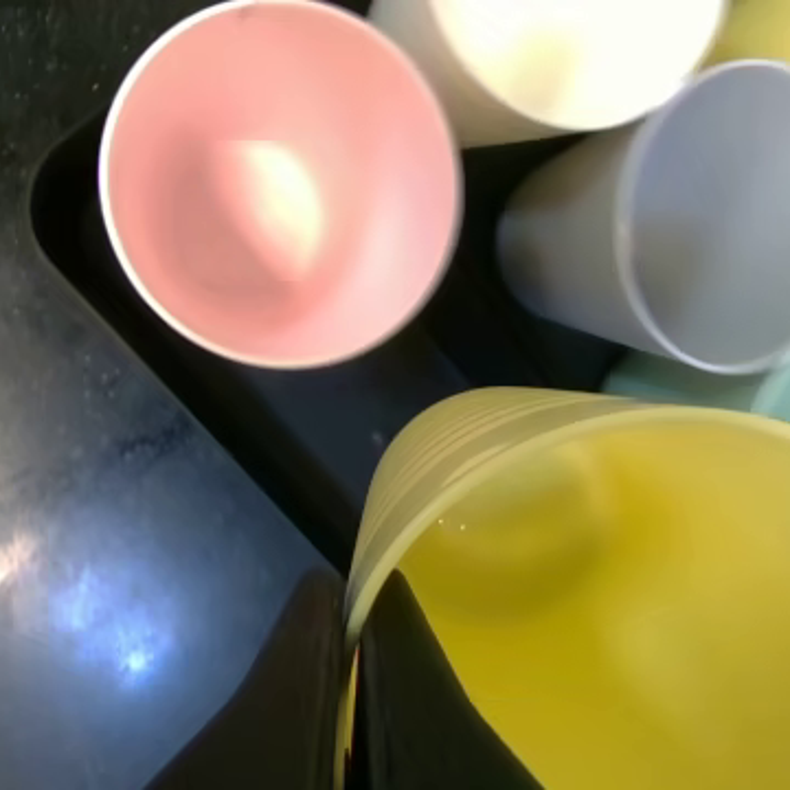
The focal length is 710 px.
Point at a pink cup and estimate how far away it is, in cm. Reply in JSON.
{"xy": [281, 167], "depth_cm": 21.4}
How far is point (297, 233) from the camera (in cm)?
22.0
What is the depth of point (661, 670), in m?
0.126
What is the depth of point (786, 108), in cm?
18.0
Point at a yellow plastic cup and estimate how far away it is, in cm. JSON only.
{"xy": [696, 595], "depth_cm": 12.3}
